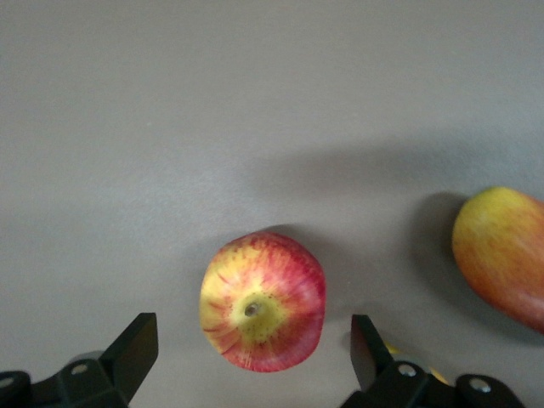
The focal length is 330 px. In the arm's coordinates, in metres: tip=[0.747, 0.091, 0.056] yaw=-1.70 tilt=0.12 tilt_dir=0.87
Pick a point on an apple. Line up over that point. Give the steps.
Apple: at (262, 303)
Where the gripper would land: (254, 332)
Error right in the image ≈ 0.004 m
Error up in the image ≈ 0.015 m
Image right, in the arm's axes = (cos(yaw), sin(yaw)) = (cos(-1.70), sin(-1.70)) = (-0.129, -0.992)
Image up, in the arm's axes = (-sin(yaw), cos(yaw)) = (0.992, -0.129)
Move = error right × image right + error up × image up = 0.004 × (-0.129, -0.992) + 0.015 × (0.992, -0.129) = (0.014, -0.006) m
Target = tip + move = (0.747, 0.091) + (0.014, -0.006) = (0.761, 0.085) m
Length of the move = √(0.014² + (-0.006)²) = 0.015 m
Already lined up (within 0.02 m)? 0.015 < 0.02, so yes
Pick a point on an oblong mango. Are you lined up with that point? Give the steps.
Oblong mango: at (501, 255)
Where the gripper would land: (254, 332)
Error right in the image ≈ 0.122 m
Error up in the image ≈ 0.037 m
Image right, in the arm's axes = (cos(yaw), sin(yaw)) = (cos(-1.70), sin(-1.70)) = (-0.129, -0.992)
Image up, in the arm's axes = (-sin(yaw), cos(yaw)) = (0.992, -0.129)
Move = error right × image right + error up × image up = 0.122 × (-0.129, -0.992) + 0.037 × (0.992, -0.129) = (0.021, -0.126) m
Target = tip + move = (0.747, 0.091) + (0.021, -0.126) = (0.768, -0.035) m
Length of the move = √(0.021² + (-0.126)²) = 0.128 m
Lined up (within 0.02 m)? 0.128 ≥ 0.02, so no
